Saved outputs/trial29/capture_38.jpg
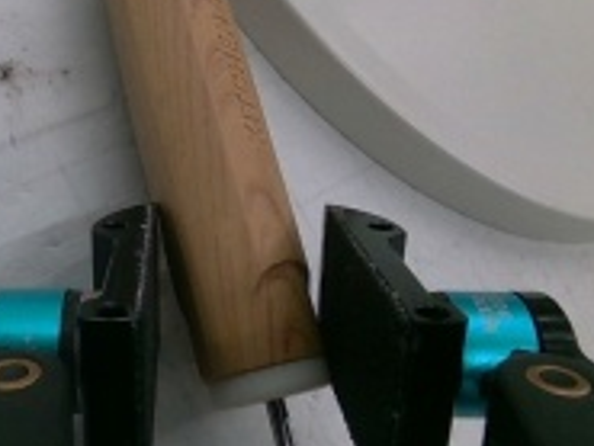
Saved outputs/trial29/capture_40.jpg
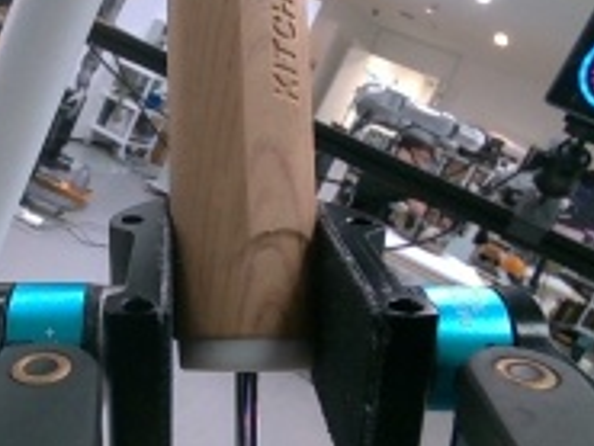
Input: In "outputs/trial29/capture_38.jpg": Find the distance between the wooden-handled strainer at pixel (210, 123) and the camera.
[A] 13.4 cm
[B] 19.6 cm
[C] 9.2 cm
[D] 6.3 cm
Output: C
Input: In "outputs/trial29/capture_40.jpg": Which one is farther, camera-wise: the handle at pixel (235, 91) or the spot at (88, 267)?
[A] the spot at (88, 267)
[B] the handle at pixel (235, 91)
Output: A
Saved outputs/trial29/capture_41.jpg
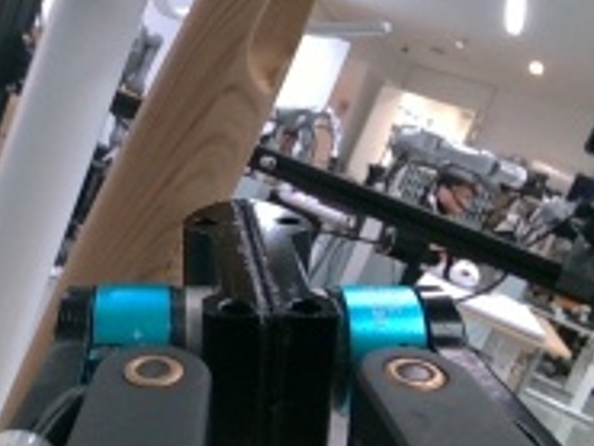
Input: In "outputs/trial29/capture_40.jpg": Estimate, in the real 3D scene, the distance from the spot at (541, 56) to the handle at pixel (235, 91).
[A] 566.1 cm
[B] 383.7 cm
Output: A
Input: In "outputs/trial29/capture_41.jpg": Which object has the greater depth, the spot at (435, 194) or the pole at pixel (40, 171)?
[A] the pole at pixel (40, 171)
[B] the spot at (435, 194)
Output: B
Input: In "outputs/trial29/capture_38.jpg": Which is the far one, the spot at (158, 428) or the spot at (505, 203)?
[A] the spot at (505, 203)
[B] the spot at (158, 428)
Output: A
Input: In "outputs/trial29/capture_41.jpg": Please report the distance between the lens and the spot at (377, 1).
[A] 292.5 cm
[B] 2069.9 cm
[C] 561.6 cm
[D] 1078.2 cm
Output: C
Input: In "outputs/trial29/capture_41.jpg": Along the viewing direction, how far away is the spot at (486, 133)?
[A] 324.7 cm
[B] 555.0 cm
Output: B
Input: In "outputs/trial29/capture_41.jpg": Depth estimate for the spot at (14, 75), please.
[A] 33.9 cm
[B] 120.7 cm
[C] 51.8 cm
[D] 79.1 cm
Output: B
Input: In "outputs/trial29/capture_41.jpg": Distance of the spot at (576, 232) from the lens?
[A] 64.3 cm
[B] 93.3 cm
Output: B
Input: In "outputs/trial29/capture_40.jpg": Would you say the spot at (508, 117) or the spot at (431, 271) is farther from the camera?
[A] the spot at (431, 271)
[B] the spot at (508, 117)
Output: B
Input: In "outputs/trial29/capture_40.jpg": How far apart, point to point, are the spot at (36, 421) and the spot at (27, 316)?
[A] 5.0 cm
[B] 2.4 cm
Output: B
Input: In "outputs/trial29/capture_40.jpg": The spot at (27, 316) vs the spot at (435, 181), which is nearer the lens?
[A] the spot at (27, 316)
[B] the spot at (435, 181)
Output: A
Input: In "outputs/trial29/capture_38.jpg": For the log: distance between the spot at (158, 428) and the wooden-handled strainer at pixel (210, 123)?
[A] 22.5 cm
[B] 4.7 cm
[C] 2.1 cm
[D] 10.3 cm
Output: B
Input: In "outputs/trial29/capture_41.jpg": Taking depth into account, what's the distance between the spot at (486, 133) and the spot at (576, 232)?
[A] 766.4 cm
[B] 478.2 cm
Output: B
